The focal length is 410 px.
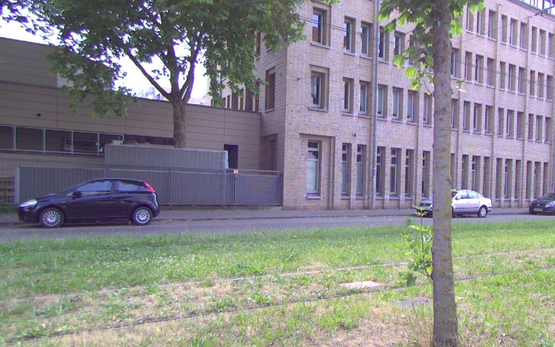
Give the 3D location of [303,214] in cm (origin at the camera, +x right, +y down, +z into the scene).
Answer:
(117, 176, 1818)

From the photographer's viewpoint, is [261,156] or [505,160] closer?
[261,156]

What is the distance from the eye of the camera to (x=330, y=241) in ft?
31.6

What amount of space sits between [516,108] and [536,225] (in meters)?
19.7

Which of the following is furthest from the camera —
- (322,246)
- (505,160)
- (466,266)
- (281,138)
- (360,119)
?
(505,160)

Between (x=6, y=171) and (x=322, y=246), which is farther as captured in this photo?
(x=6, y=171)

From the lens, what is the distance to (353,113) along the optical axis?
921 inches

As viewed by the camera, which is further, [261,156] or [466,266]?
[261,156]

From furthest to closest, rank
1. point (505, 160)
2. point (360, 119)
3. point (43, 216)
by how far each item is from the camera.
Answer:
point (505, 160), point (360, 119), point (43, 216)

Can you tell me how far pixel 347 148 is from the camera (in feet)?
77.2

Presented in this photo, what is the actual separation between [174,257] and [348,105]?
59.5 feet

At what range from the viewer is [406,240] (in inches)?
131

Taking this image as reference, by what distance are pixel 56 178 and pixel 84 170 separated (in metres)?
1.00

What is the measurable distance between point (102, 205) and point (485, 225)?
1297 centimetres

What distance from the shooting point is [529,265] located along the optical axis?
7086 mm

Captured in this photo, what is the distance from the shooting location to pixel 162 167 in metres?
18.9

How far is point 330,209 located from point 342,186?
11.7ft

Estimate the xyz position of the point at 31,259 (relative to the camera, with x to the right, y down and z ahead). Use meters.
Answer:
(-3.95, 1.35, 7.07)

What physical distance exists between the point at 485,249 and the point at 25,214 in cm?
1269

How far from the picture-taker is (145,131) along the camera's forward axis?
70.4ft

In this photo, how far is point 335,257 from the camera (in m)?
7.35

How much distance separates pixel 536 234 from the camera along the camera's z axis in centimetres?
1130

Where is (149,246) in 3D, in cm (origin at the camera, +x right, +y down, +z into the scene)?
(-256, 143, 861)
